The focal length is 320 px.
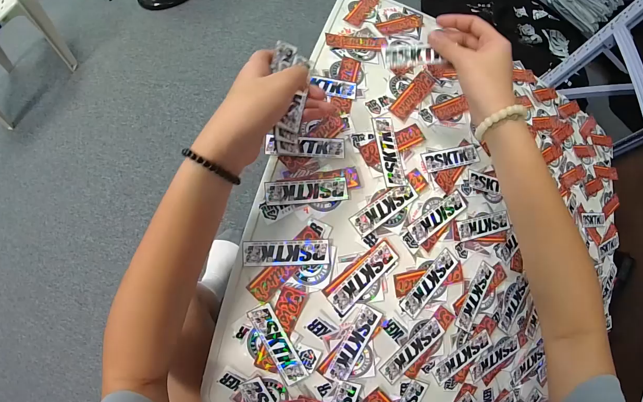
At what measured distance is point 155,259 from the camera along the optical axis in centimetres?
20.4

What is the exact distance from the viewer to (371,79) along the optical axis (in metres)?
0.37

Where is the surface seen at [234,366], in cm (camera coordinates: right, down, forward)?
(-8.5, 15.7, 26.8)

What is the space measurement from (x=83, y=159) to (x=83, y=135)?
0.08 meters

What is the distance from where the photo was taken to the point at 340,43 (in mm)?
378

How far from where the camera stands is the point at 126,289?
0.20 metres

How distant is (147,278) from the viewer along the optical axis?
0.661 feet

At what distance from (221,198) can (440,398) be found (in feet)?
1.02

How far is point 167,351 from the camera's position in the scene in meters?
0.22

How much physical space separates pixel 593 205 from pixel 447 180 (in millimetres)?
323

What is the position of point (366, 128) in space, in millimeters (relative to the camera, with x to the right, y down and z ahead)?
(50, -82, 354)

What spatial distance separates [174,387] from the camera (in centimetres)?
29.7

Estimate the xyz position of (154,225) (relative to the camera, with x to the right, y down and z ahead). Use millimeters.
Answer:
(-123, 16, 212)

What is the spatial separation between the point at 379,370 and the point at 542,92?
0.50 meters

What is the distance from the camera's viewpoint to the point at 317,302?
0.30m

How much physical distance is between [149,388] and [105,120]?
910 mm

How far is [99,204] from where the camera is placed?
29.43 inches

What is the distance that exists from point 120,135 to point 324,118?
0.77 metres
